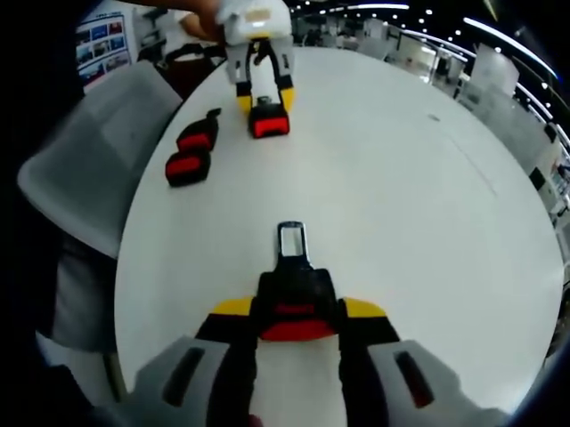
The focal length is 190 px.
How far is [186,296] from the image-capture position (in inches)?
4.97

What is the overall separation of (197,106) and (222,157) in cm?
25.6

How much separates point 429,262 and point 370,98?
15.11 inches

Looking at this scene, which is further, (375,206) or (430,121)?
(430,121)

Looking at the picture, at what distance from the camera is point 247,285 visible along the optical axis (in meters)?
0.13

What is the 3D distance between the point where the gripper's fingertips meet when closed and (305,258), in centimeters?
3.4

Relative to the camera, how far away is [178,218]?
0.17m

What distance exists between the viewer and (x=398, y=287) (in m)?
0.13

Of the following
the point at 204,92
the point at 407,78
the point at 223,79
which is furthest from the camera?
the point at 407,78

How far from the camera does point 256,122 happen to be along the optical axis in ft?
0.71

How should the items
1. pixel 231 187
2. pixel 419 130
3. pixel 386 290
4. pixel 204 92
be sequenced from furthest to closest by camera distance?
pixel 204 92
pixel 419 130
pixel 231 187
pixel 386 290

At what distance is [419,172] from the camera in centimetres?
20.2

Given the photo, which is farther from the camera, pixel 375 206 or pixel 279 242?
pixel 375 206

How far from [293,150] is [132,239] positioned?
0.22m

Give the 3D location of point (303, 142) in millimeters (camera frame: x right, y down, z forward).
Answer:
(16, -97, 229)

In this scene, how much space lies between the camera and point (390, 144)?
0.764 ft

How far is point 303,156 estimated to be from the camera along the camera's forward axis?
8.39 inches

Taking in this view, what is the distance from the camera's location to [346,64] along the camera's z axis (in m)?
0.61

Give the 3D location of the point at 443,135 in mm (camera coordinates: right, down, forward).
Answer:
(324, -176, 274)

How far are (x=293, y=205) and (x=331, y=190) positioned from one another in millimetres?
42

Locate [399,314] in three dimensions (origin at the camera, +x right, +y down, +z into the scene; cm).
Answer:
(8.4, 7.5, 11.5)

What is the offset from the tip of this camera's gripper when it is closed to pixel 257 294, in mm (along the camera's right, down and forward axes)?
(-28, -6, 4)

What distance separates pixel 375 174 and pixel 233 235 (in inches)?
6.44

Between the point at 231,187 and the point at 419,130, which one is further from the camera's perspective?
the point at 419,130

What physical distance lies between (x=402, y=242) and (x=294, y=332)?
12.1cm

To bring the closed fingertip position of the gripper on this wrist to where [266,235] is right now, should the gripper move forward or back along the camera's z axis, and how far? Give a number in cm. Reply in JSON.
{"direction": "forward", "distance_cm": 3.2}

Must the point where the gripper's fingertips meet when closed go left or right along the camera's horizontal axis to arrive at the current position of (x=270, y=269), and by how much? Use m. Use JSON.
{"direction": "left", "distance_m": 0.020}
